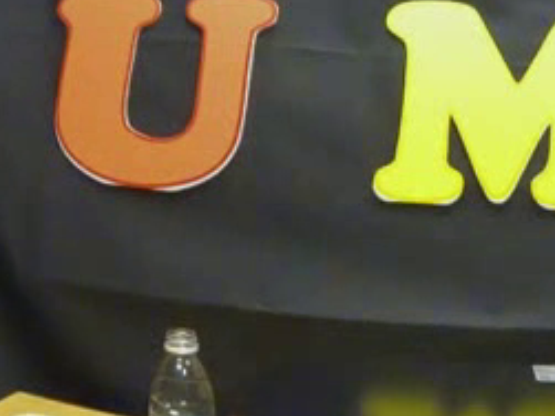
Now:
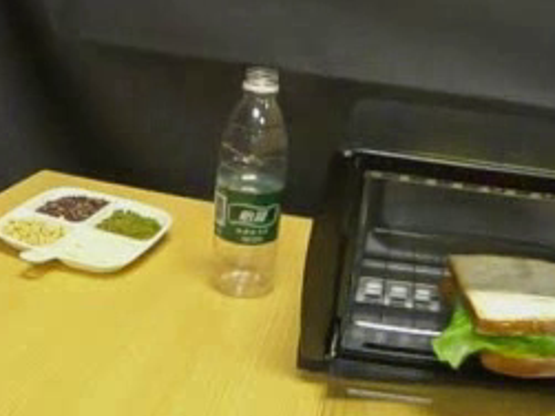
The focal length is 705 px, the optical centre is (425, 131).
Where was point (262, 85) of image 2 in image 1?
[182, 345]
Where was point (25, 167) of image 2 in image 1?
[0, 392]
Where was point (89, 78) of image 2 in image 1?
[55, 312]
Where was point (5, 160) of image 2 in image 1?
out of view
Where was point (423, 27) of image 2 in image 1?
[365, 261]
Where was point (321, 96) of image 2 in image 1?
[273, 329]
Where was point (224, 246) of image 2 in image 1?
out of view
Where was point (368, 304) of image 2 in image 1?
out of view
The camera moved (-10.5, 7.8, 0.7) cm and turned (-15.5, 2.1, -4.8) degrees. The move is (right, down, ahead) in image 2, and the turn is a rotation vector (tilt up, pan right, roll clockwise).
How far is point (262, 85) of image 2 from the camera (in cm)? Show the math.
Match in image 1: (182, 345)
Lens distortion: too large to triangulate
Depth by eye ≈ 57.4 cm
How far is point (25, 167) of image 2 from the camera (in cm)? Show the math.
Match in image 1: (0, 392)
Lens distortion: too large to triangulate
Depth by eye ≈ 84.7 cm
